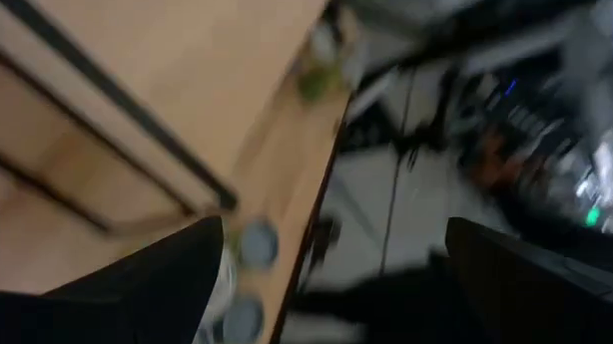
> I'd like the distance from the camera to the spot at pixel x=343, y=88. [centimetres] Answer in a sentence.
In this image, the depth of the spot at pixel x=343, y=88 is roughly 56.3cm.
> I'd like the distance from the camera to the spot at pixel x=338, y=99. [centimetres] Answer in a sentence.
In this image, the depth of the spot at pixel x=338, y=99 is roughly 70.2cm.
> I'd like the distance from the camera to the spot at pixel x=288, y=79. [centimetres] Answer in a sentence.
In this image, the depth of the spot at pixel x=288, y=79 is roughly 56.7cm.
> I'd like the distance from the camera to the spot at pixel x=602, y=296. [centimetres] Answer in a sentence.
In this image, the depth of the spot at pixel x=602, y=296 is roughly 5.7cm.
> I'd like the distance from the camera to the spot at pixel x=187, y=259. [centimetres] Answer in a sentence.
In this image, the depth of the spot at pixel x=187, y=259 is roughly 8.0cm.
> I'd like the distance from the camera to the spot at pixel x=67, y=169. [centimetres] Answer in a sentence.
In this image, the depth of the spot at pixel x=67, y=169 is roughly 28.6cm.
